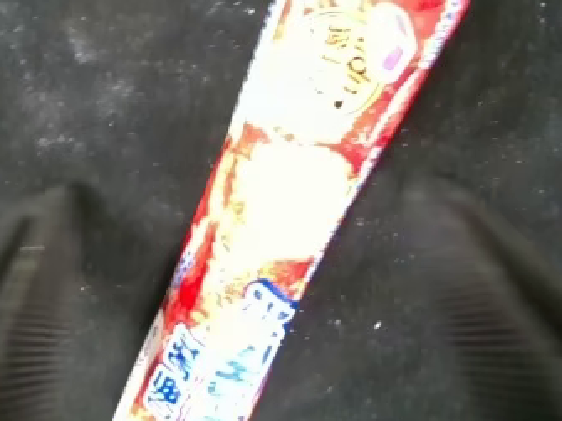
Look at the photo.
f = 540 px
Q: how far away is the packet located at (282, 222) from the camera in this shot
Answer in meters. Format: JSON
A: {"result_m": 0.104}
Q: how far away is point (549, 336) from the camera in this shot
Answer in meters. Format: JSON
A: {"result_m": 0.088}
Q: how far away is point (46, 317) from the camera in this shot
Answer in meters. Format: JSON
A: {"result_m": 0.091}
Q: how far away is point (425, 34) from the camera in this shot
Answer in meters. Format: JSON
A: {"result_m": 0.096}
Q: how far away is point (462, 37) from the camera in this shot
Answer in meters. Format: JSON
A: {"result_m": 0.117}
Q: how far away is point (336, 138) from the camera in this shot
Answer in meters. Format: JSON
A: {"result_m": 0.099}
